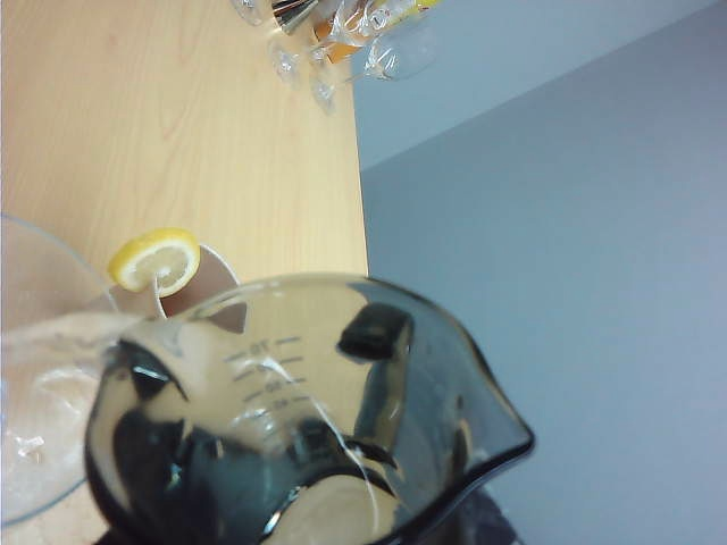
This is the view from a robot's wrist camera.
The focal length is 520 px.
As far as I can tell, the spot at pixel (442,99) is 2.26 meters from the camera.
Relative to the camera, the spot at pixel (658,136) sits at a depth of 1.83 meters.
Along the camera's viewing axis, the spot at pixel (623,87) is 2.01 meters out.
Comparing the spot at pixel (651,117) and the spot at pixel (441,140), the smaller distance from the camera belongs to the spot at pixel (651,117).
The distance between the camera and the spot at pixel (507,209) comes out to 2.01 meters.
The z-distance from the camera to the spot at pixel (573,409) is 1.53 meters.
